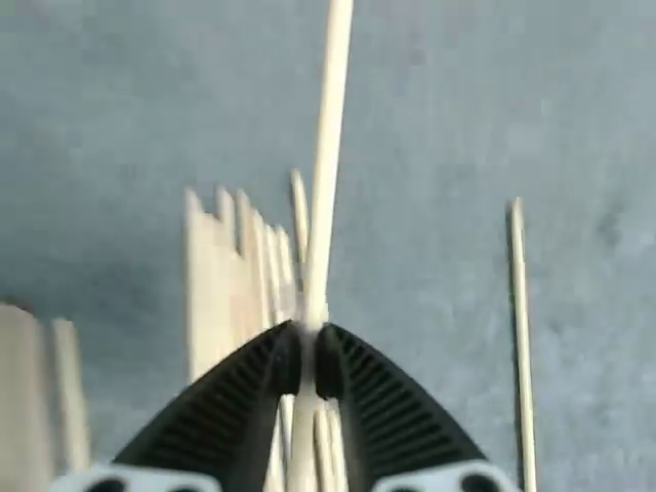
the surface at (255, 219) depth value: 10.6 inches
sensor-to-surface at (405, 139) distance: 11.5 inches
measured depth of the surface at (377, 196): 11.1 inches
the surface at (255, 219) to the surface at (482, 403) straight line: 6.4 inches
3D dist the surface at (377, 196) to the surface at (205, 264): 4.3 inches
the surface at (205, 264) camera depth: 10.3 inches
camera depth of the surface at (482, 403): 9.9 inches
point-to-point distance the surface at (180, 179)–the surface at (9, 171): 3.8 inches
